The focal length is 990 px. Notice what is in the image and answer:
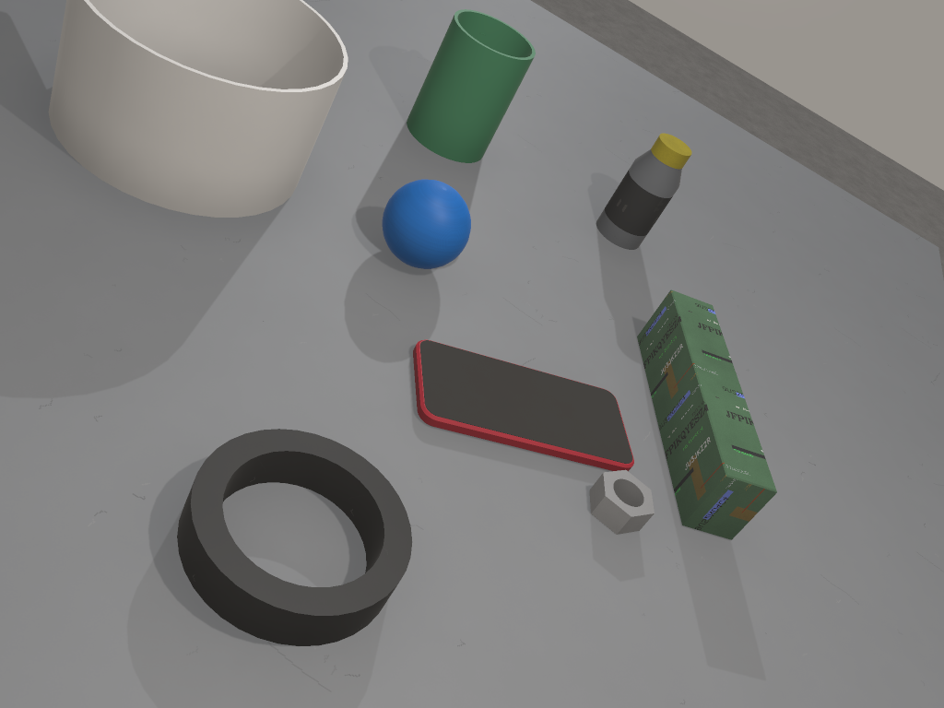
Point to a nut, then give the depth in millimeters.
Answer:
(621, 501), 561 millimeters

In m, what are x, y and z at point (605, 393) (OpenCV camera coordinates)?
(0.087, 0.026, 0.649)

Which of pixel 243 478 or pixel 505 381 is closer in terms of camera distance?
pixel 243 478

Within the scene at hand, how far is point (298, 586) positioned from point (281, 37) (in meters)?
0.43

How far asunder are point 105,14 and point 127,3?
0.059 feet

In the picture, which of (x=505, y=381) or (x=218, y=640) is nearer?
(x=218, y=640)

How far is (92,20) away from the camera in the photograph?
0.55 m

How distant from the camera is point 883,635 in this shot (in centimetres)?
60.3

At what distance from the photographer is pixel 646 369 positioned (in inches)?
27.64

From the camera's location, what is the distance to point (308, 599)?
1.364 ft

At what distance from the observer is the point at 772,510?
2.127 ft

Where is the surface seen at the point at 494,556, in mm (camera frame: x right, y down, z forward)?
(12, 105, 513)

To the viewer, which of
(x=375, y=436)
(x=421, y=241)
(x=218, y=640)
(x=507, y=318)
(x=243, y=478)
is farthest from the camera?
(x=507, y=318)

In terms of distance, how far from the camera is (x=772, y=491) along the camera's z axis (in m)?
0.58

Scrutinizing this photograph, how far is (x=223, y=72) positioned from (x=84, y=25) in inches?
6.56

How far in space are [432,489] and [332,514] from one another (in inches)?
2.52

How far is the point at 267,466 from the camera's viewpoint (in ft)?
1.55

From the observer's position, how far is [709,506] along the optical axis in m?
0.58
